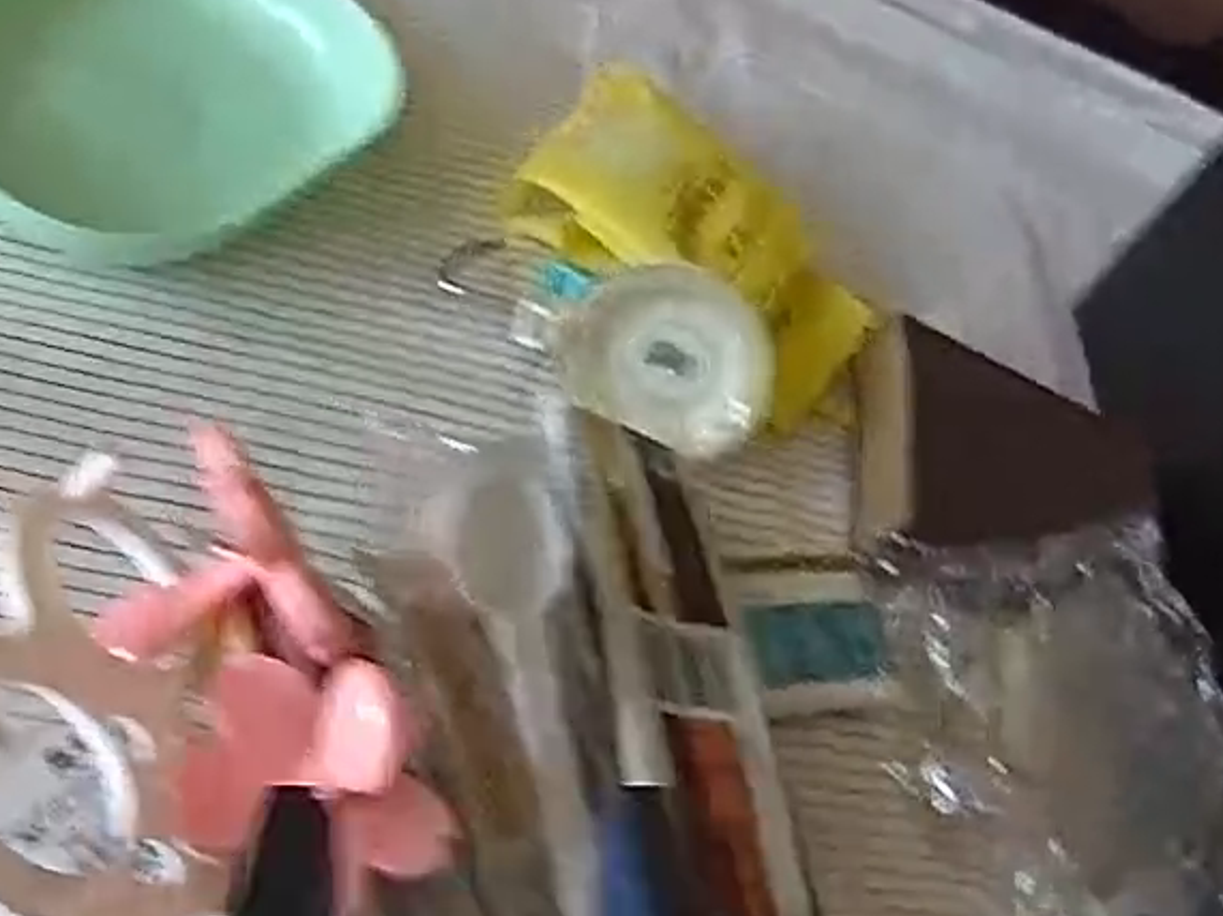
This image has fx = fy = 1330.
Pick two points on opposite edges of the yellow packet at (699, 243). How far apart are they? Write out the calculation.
Real size ≈ 10.4 cm
Opposite edges: (550, 133), (851, 355)
Size in the image = √((851 - 550)² + (355 - 133)²) = 374 px
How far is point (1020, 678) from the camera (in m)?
0.287
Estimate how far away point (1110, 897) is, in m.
0.265
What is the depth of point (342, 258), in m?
0.327
